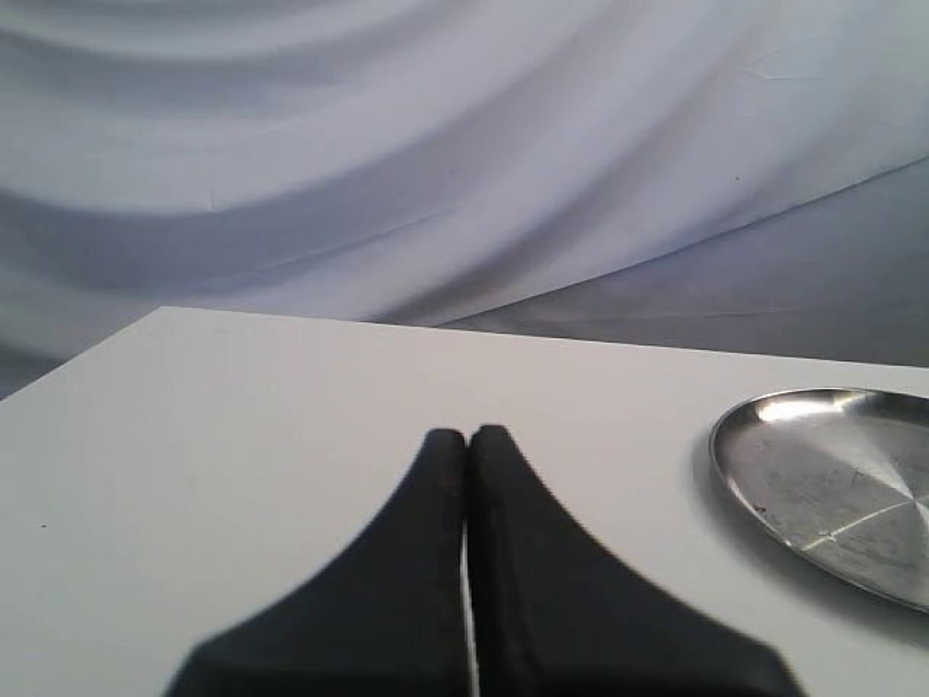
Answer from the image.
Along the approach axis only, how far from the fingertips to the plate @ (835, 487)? 291 millimetres more.
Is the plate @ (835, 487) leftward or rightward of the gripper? Right, as far as I can tell.
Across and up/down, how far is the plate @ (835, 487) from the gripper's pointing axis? Move 236 millimetres to the right and 191 millimetres down.
